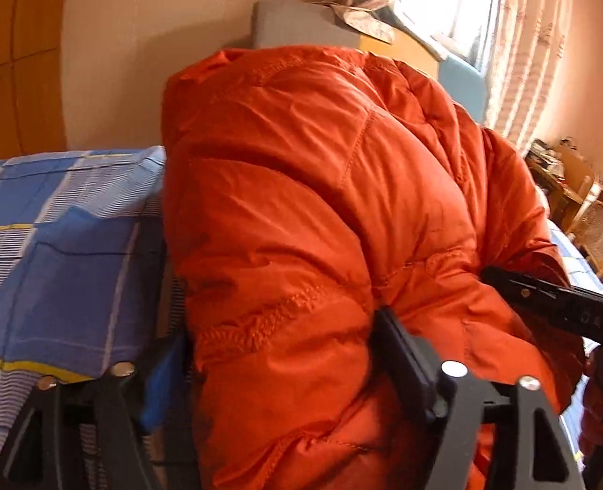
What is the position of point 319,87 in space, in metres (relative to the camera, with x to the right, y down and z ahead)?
(0.009, -0.070, 0.116)

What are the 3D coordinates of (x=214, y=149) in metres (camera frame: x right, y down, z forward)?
(-0.034, -0.037, 0.105)

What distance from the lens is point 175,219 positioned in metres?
0.112

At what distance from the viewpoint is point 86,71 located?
0.871m

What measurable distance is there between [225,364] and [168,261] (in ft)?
0.480

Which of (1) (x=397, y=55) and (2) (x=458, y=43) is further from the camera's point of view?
(2) (x=458, y=43)

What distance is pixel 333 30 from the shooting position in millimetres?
799

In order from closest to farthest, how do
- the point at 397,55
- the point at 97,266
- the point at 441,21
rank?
the point at 97,266 → the point at 397,55 → the point at 441,21

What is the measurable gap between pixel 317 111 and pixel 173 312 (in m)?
0.150

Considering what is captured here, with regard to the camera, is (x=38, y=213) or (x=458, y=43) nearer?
(x=38, y=213)

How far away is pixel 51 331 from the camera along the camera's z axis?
130mm

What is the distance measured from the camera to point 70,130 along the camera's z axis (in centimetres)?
103.7

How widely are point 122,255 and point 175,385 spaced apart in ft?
0.508

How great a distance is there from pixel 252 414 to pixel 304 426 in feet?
0.053

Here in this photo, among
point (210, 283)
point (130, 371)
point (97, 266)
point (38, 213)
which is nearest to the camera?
point (130, 371)

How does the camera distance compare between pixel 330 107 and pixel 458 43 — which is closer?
pixel 330 107

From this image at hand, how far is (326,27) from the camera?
0.791 meters

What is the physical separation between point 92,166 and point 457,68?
136.2 centimetres

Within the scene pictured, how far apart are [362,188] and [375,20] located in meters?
1.146

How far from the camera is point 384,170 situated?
11.7 cm

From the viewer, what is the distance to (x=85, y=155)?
1.011 ft

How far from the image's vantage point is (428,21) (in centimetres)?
104.9

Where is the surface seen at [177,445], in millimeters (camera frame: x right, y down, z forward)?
(-63, 106, 114)
